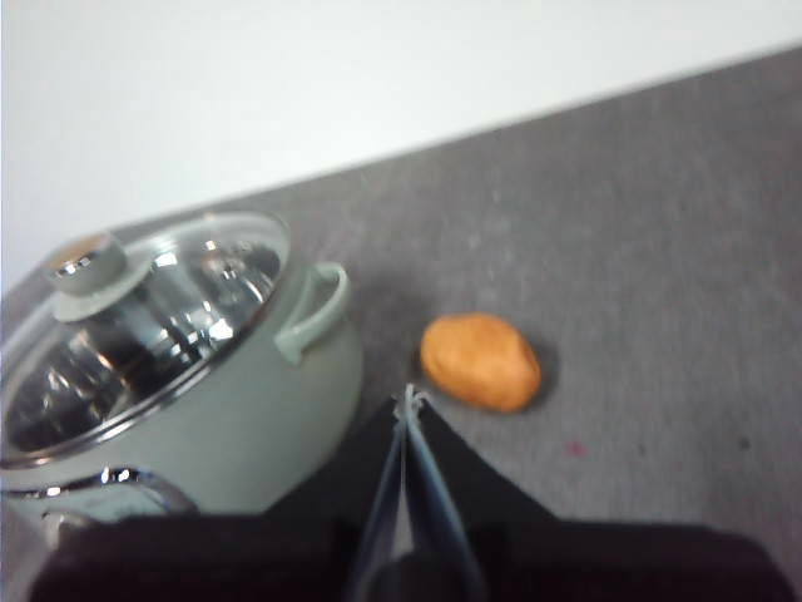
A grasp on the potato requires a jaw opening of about 0.086 m.
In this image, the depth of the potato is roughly 0.358 m.
